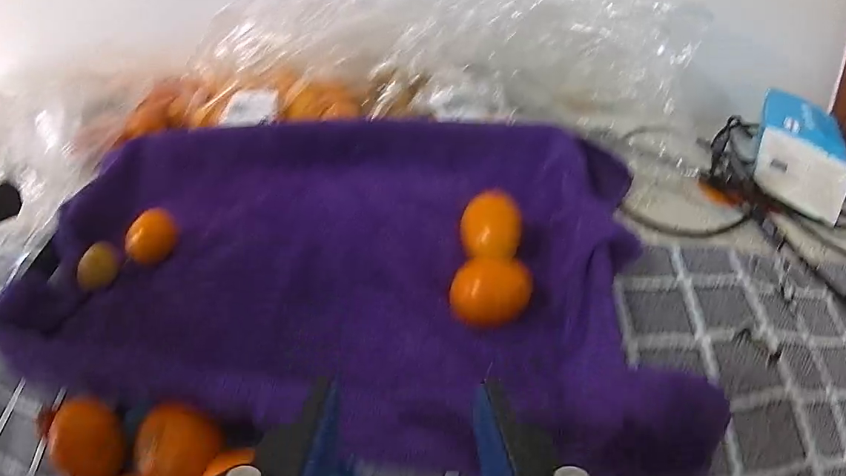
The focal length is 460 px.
I'd like the distance from the camera to the small orange located at 490,291. Report lengths in centimetres. Answer in JSON. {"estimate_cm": 19.6}
Tell me the width of the small orange located at 490,291 in the real world. Report lengths in centimetres. Answer in JSON. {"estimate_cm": 3.6}
